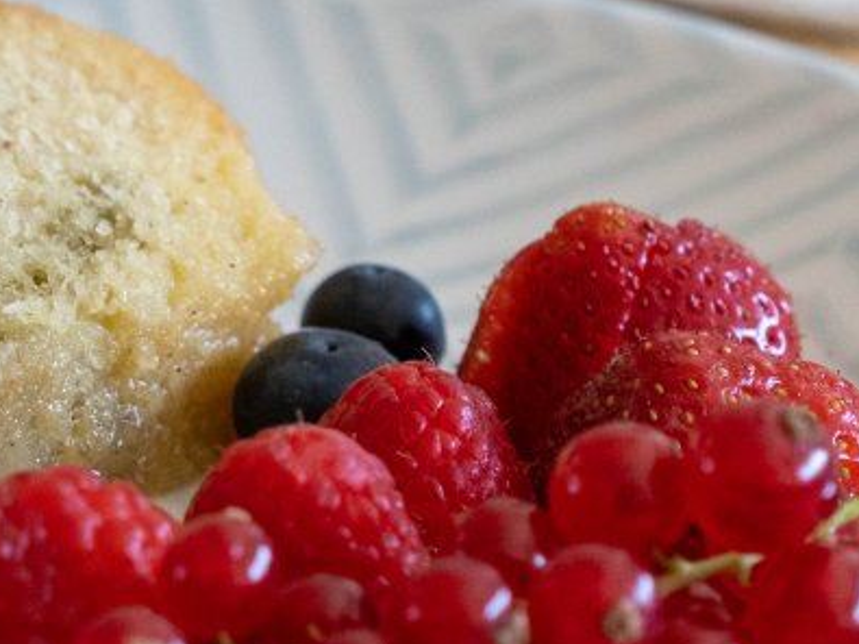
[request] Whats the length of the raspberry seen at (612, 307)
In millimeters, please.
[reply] About 29 millimeters.
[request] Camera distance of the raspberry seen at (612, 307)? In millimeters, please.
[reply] Close to 525 millimeters.
